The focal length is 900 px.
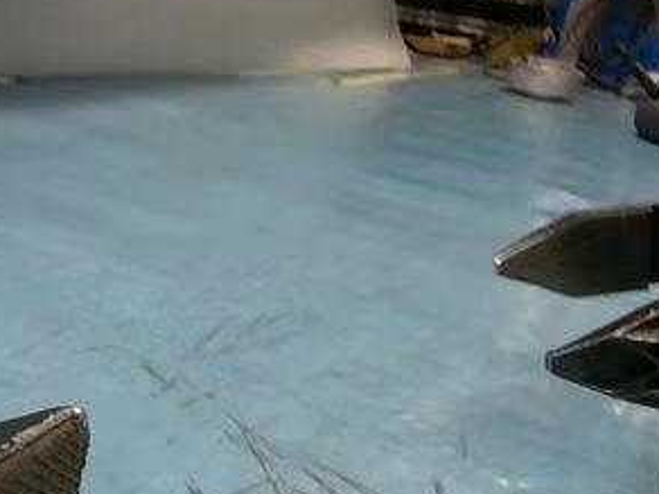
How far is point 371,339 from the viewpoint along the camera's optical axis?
1.035ft

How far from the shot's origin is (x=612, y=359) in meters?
0.23

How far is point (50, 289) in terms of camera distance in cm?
32.1

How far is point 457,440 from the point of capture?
9.90 inches

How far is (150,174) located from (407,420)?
0.28 meters

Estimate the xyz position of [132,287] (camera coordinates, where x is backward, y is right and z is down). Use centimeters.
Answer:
(-33.2, -7.4, 1.6)

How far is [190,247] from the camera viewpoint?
1.273 feet

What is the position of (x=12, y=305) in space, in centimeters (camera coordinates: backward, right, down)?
(-30.3, -10.9, 2.0)

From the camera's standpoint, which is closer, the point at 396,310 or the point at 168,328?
the point at 168,328

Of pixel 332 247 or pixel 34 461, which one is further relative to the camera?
pixel 332 247

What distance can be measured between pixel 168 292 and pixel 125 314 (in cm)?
3.0

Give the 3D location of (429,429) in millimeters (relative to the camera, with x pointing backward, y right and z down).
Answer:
(-256, 29, 54)

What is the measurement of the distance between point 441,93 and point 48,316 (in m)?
0.76

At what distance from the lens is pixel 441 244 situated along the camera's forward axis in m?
0.45

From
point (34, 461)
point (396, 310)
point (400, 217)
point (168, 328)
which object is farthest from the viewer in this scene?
point (400, 217)

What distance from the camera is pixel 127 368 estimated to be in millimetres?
267

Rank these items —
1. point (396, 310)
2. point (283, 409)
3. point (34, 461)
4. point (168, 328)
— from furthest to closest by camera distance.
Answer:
1. point (396, 310)
2. point (168, 328)
3. point (283, 409)
4. point (34, 461)

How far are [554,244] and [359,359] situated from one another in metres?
0.07

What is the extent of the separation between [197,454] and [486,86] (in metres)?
0.98

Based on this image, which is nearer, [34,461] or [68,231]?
[34,461]

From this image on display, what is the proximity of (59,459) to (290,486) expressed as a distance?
0.425 ft

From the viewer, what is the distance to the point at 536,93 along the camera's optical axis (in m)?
1.11

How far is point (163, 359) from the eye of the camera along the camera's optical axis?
0.28 meters
